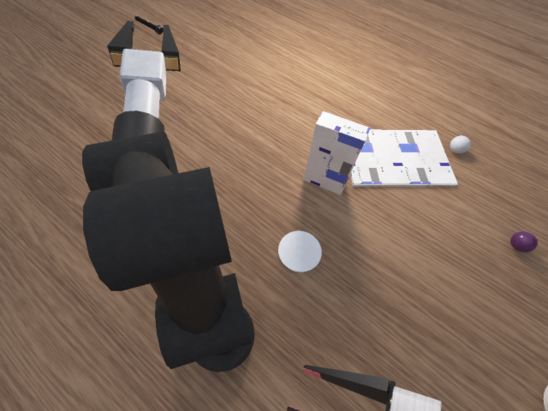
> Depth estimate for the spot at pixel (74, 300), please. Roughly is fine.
21 in
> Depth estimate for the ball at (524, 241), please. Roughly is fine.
23 in
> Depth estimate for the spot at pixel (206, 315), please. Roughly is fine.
11 in
